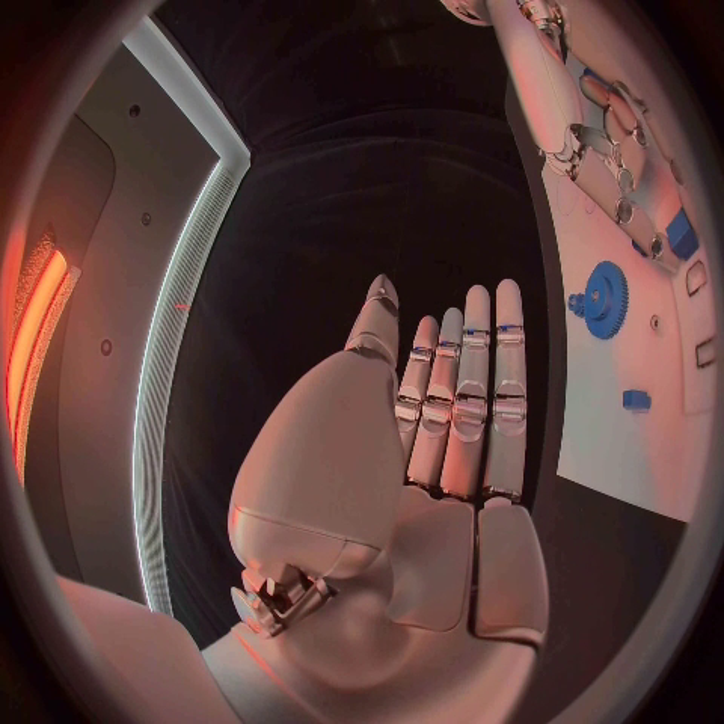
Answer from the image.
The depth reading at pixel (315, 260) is 65 centimetres.
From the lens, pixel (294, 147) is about 91 centimetres away.
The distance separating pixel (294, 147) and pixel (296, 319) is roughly 96 centimetres.
